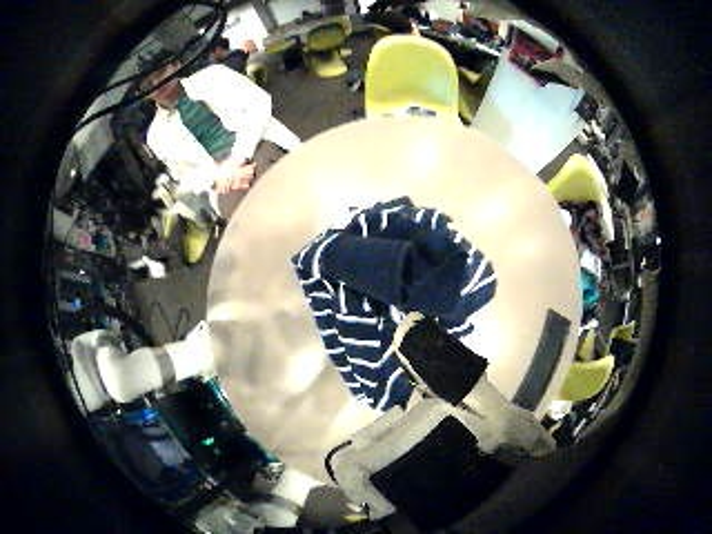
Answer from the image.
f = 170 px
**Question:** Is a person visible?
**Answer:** Yes, at the upper left.

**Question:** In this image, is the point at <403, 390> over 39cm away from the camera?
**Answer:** No

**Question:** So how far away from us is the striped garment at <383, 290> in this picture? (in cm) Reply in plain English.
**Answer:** Along the camera's viewing axis, the striped garment at <383, 290> is 11.6cm out.

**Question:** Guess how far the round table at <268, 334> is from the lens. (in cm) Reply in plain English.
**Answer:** The z-distance from the camera to the round table at <268, 334> is 25.8cm.

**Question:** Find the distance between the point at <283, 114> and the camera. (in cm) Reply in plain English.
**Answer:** In this image, the depth of the point at <283, 114> is roughly 132.8cm.

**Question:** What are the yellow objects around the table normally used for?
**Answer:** Sitting on.

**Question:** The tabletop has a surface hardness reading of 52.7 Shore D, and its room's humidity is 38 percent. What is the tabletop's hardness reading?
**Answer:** The tabletop's hardness reading is 52.7 Shore D.

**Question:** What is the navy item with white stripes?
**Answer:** It is a piece of clothing or fabric.

